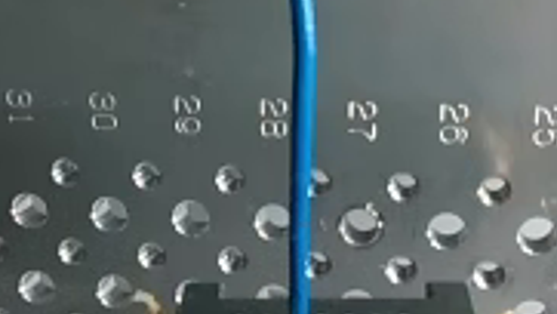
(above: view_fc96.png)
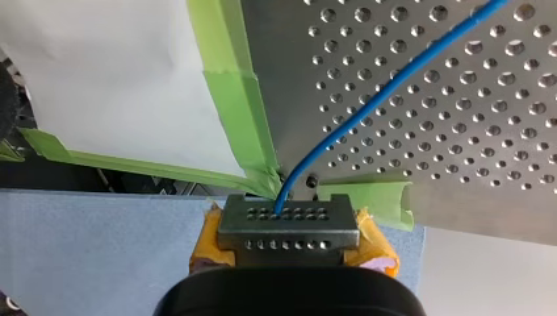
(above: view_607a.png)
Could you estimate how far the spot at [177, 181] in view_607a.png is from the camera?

1.003 metres

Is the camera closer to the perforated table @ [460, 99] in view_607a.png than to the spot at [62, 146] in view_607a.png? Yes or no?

Yes

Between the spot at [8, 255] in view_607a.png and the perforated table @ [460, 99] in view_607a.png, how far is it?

0.613 metres

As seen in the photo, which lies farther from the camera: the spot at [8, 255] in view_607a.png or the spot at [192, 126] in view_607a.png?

The spot at [8, 255] in view_607a.png

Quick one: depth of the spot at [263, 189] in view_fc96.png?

0.215 metres

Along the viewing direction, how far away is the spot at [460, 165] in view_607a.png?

0.290 metres

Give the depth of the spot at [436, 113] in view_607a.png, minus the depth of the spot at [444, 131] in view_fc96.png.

0.060 metres

